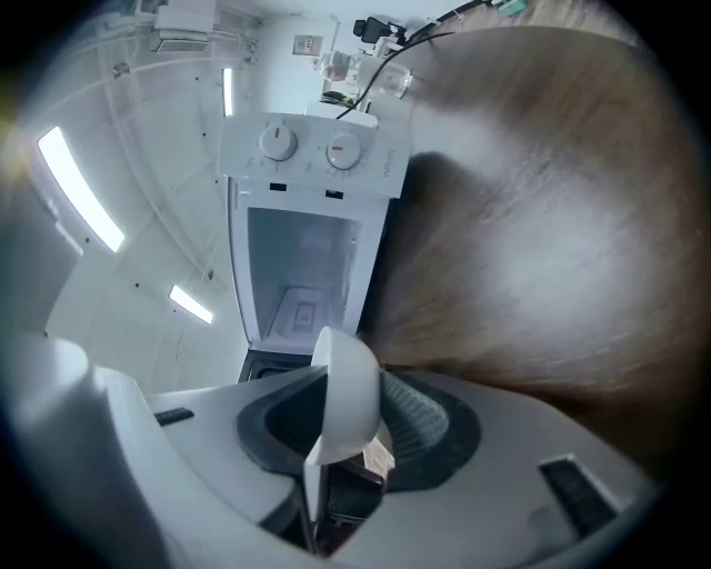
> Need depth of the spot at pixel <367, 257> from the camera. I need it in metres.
The spot at pixel <367, 257> lies at roughly 0.269 m from the camera.
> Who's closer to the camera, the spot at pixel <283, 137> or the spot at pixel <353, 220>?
The nearer to the camera, of the spot at pixel <283, 137> and the spot at pixel <353, 220>, is the spot at pixel <283, 137>.
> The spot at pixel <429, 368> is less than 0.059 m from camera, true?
No.
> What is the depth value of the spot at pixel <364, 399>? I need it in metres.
In this image, the depth of the spot at pixel <364, 399> is roughly 0.092 m.
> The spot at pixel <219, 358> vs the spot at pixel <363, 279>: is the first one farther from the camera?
Yes.
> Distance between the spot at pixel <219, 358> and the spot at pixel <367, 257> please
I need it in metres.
Going straight from the spot at pixel <219, 358> to the spot at pixel <367, 257> covers 4.085 m.
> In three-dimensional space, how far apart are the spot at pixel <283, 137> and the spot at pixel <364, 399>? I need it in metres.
The 3D distance between the spot at pixel <283, 137> and the spot at pixel <364, 399> comes to 0.244 m.
